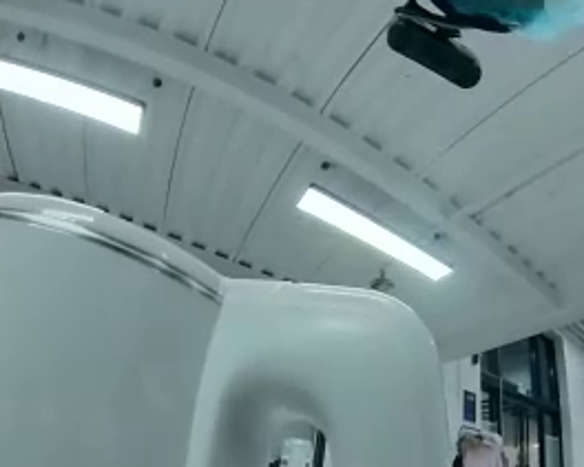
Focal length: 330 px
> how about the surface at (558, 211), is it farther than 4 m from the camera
No
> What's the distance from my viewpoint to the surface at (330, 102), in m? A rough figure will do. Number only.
2.0
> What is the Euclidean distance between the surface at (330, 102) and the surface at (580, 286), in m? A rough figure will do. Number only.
2.6
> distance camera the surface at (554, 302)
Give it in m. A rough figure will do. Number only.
2.4
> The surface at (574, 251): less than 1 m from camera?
No
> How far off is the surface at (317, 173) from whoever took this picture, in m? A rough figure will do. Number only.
2.4
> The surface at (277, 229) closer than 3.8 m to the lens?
Yes
